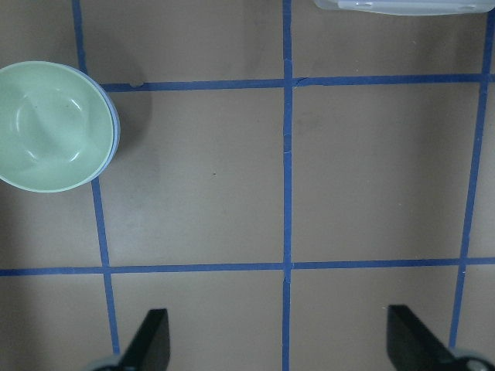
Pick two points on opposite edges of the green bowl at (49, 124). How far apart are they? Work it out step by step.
Actual span ≈ 13.4 cm
Edge pixels: (60, 64), (60, 192)
Span in pixels = 192 - 64 = 128 px
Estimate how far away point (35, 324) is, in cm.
51.0
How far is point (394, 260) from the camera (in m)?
0.48
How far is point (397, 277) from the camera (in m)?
0.49
